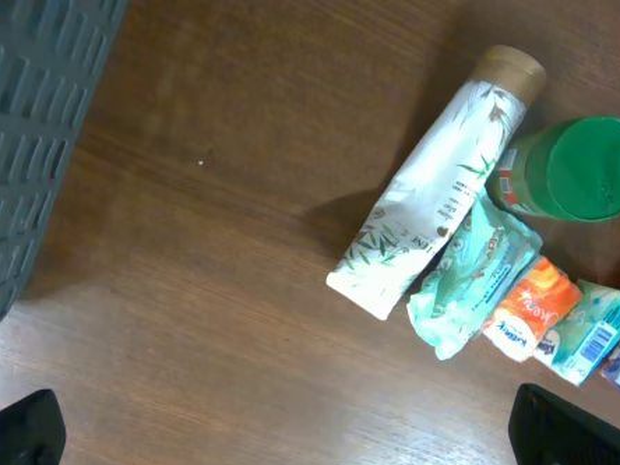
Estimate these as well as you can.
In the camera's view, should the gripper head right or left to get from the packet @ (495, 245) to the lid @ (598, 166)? right
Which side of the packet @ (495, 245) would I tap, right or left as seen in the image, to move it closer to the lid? left
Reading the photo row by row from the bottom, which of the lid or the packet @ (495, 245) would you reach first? the packet
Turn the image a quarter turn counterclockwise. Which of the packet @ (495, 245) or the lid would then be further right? the packet
